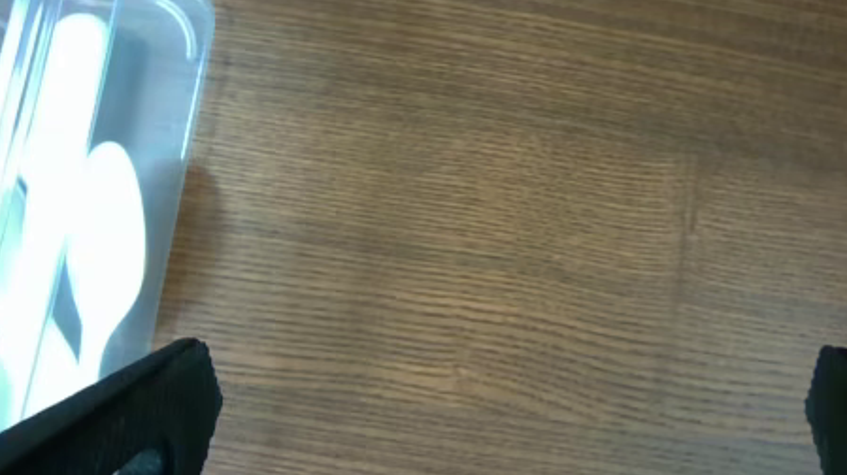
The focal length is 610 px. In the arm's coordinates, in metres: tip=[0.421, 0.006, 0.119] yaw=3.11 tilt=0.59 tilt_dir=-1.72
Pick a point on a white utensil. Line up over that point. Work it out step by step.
White utensil: pixel (108, 238)
Where the gripper would land: (483, 300)
Offset right in the picture ~ -0.123 m
Offset up in the picture ~ 0.021 m
Picture right, in the arm's axes = (cos(yaw), sin(yaw)) = (cos(3.11), sin(3.11)) = (-1.000, 0.032)
Picture up, in the arm's axes = (-sin(yaw), cos(yaw)) = (-0.032, -1.000)
Move = offset right * picture right + offset up * picture up = -0.123 * (-1.000, 0.032) + 0.021 * (-0.032, -1.000) = (0.122, -0.025) m
Target = tip + move = (0.421, 0.006) + (0.122, -0.025) = (0.543, -0.019) m
Length of the move = sqrt(0.122**2 + (-0.025)**2) = 0.125 m
Lined up before moving (within 0.02 m)? 0.125 >= 0.02, so no
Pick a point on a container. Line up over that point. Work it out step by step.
Container: pixel (49, 12)
Where the gripper would land: (483, 300)
Offset right in the picture ~ -0.099 m
Offset up in the picture ~ 0.069 m
Picture right, in the arm's axes = (cos(yaw), sin(yaw)) = (cos(3.11), sin(3.11)) = (-1.000, 0.032)
Picture up, in the arm's axes = (-sin(yaw), cos(yaw)) = (-0.032, -1.000)
Move = offset right * picture right + offset up * picture up = -0.099 * (-1.000, 0.032) + 0.069 * (-0.032, -1.000) = (0.097, -0.072) m
Target = tip + move = (0.421, 0.006) + (0.097, -0.072) = (0.518, -0.066) m
Length of the move = sqrt(0.097**2 + (-0.072)**2) = 0.121 m
Lined up before moving (within 0.02 m)? 0.121 >= 0.02, so no
